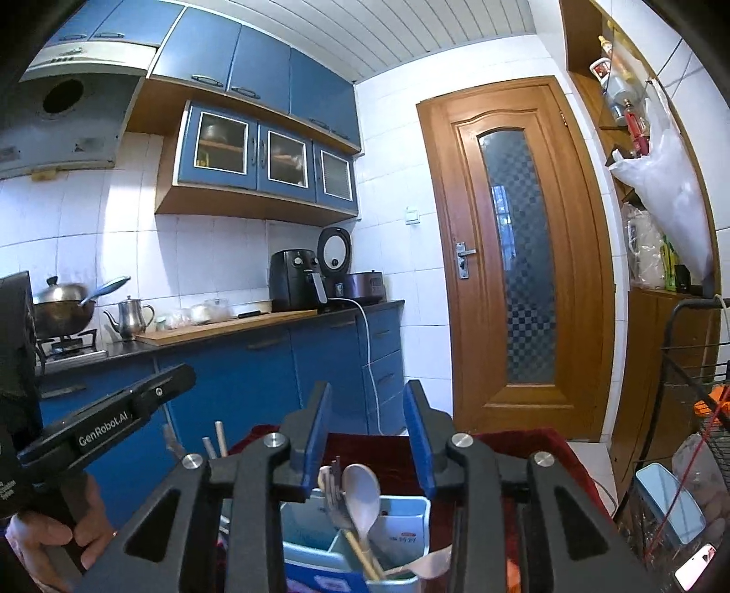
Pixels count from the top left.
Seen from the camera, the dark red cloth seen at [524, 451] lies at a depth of 34.2cm.
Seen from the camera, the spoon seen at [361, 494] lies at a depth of 17.4cm.
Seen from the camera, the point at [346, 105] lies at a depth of 140.7cm.
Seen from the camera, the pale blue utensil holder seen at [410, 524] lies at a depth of 17.3cm.
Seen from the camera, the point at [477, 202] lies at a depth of 121.5cm.
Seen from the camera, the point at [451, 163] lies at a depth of 124.6cm.
